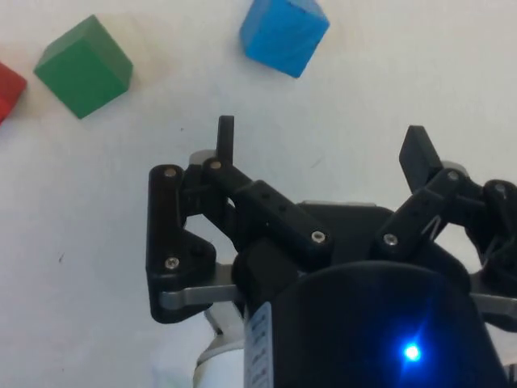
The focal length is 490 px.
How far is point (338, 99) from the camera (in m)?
0.465
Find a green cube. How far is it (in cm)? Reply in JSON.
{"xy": [83, 66], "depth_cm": 36.7}
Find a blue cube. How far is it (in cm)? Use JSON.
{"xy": [283, 32], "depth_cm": 36.6}
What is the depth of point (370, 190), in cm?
53.9
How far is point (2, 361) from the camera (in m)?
0.651
